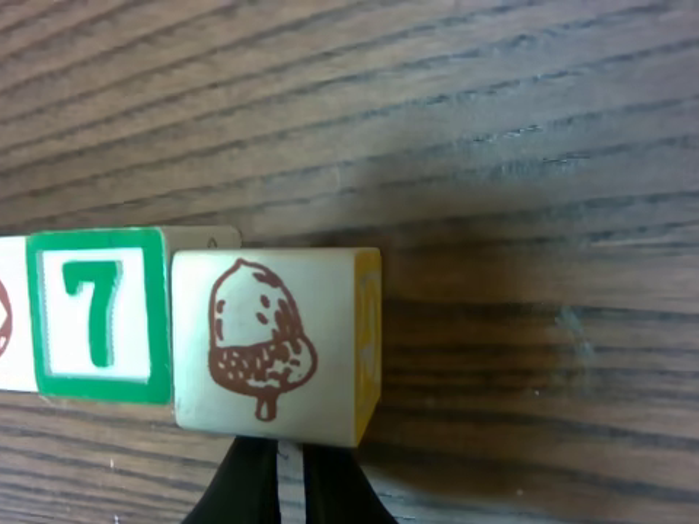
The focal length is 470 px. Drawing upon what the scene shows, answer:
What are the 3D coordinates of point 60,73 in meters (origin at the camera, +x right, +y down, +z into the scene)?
(-0.073, -0.048, 0.111)

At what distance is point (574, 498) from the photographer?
94 mm

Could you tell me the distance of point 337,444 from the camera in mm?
72

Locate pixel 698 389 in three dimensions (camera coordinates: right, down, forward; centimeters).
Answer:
(6.1, 2.3, 8.9)

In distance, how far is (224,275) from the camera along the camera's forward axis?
2.86 inches

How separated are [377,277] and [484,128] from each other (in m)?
0.035

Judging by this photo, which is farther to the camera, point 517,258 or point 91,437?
point 91,437

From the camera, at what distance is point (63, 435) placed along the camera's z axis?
118 mm

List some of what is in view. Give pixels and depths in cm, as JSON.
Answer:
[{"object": "acorn cube", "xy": [268, 342], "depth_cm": 7.2}]

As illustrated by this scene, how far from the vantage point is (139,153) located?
0.355 ft

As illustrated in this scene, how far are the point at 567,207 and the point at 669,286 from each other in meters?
0.022

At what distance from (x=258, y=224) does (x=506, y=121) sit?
5.4 centimetres

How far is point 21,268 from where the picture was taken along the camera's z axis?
0.265 ft

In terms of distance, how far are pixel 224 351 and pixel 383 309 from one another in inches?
1.47

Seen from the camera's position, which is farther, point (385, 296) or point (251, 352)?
point (385, 296)

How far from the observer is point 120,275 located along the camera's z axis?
0.251 ft

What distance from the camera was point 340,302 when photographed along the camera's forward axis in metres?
0.070
